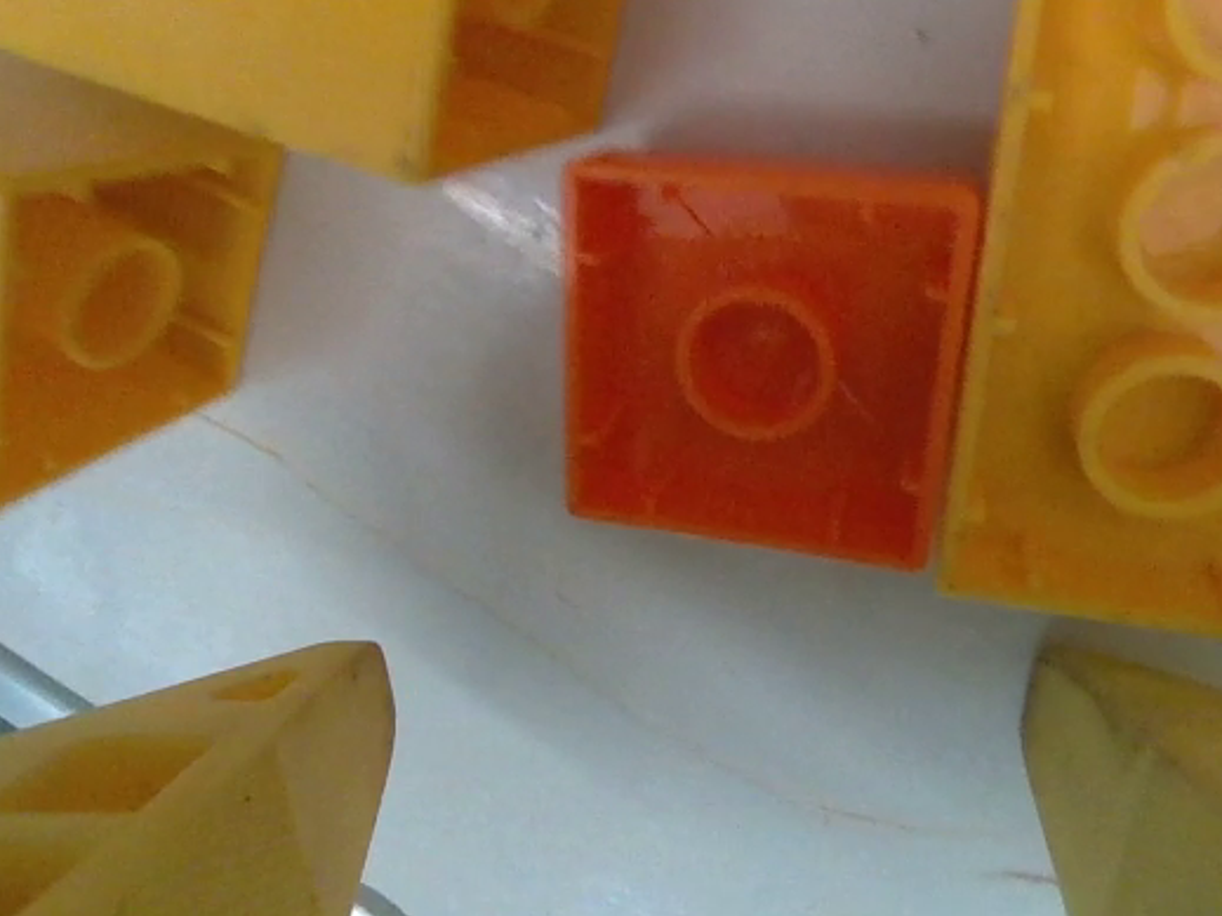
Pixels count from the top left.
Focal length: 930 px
Reading the picture like a line of English text, which of the yellow-orange lego at [1220, 271] or the orange studded lego at [771, 312] would you reach first? the orange studded lego
Suppose the yellow-orange lego at [1220, 271] slid a tiny bit right within the picture. Would its on-screen distance from the orange studded lego at [771, 312] grow? yes
